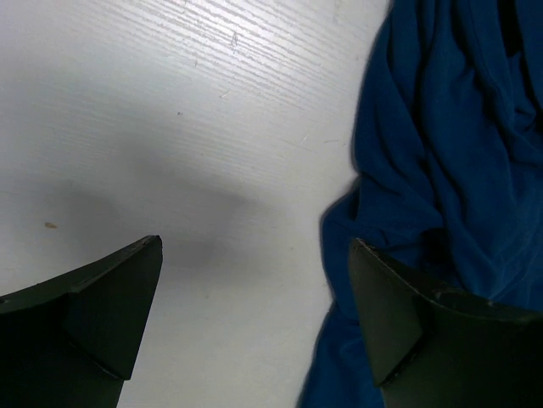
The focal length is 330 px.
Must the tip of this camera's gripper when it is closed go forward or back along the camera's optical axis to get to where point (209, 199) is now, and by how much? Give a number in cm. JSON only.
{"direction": "forward", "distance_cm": 6.9}

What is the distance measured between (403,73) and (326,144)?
2.55 inches

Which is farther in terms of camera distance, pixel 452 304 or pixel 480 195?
pixel 480 195

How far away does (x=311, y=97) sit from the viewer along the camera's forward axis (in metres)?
0.21

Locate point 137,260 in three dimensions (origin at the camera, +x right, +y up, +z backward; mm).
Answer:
(-47, -20, -123)

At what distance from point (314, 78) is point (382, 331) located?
0.519ft

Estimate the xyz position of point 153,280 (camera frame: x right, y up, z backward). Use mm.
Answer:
(-47, -31, -140)

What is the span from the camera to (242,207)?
227mm

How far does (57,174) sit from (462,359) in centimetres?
20.6

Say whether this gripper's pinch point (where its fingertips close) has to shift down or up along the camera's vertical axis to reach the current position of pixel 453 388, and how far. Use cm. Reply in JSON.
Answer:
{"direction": "down", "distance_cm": 2.1}

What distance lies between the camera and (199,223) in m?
0.22

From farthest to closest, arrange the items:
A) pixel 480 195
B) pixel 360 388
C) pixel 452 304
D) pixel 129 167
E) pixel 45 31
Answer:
pixel 360 388, pixel 480 195, pixel 129 167, pixel 45 31, pixel 452 304

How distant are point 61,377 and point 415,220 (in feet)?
0.71

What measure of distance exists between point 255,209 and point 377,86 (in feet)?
0.37

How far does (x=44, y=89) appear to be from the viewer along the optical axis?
0.563 ft

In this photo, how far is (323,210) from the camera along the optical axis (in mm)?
246

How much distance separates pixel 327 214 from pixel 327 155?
45mm

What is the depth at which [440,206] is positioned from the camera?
0.23 metres

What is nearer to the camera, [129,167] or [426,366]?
[426,366]

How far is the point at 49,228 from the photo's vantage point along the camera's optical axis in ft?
0.65

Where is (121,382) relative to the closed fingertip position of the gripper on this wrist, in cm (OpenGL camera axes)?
(-4.3, -4.2, 3.8)

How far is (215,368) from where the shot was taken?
27.5 cm

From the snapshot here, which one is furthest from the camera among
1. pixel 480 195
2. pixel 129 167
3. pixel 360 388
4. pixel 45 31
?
pixel 360 388

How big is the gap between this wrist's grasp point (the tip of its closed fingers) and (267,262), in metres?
0.10

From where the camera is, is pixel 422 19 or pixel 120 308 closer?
pixel 120 308

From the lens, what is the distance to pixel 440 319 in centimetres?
6.9

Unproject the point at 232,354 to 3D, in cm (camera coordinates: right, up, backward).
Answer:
(-2.7, -12.1, -27.3)
